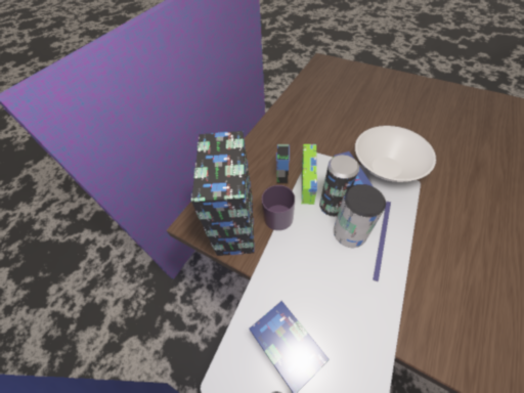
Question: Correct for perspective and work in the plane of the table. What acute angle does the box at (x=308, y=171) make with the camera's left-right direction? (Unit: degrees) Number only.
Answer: 84

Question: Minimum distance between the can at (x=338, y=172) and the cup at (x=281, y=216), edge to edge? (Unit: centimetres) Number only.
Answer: 6

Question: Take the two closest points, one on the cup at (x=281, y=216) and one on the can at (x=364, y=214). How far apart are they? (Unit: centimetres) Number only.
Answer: 8

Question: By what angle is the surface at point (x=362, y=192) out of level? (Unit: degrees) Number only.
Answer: 0

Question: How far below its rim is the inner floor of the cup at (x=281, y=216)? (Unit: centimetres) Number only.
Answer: 7

